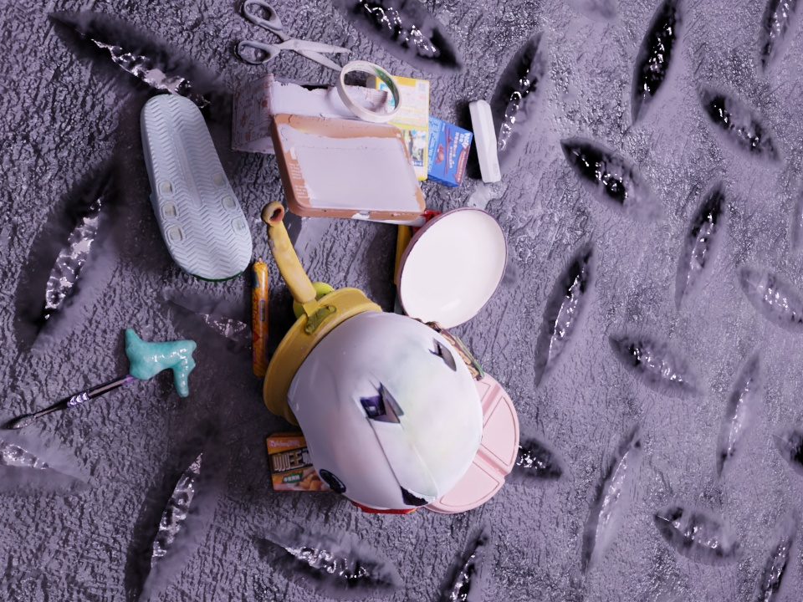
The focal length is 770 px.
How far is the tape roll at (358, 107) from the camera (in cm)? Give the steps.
Edge pixels: (337, 91), (399, 91)
Actual size parallel to the image plane ≈ 7.6 cm
Apparent size = 399 − 337 = 62 px
Depth = focal length × actual size / apparent size = 770 × 7.6 / 62 = 94.4 cm
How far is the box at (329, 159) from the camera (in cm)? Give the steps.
Edge pixels: (233, 147), (407, 147)
Actual size parallel to the image plane ≈ 21.5 cm
Apparent size = 407 − 233 = 174 px
Depth = focal length × actual size / apparent size = 770 × 21.5 / 174 = 95.1 cm
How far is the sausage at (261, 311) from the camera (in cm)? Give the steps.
Edge pixels: (260, 260), (259, 377)
Actual size parallel to the image plane ≈ 15.8 cm
Apparent size = √((260 − 259)² + (377 − 260)²) = 117 px
Depth = focal length × actual size / apparent size = 770 × 15.8 / 117 = 104.0 cm
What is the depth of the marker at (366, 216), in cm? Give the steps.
Edge pixels: (350, 216), (426, 222)
Actual size parallel to the image plane ≈ 10.7 cm
Apparent size = √((426 − 350)² + (222 − 216)²) = 76 px
Depth = focal length × actual size / apparent size = 770 × 10.7 / 76 = 108.4 cm
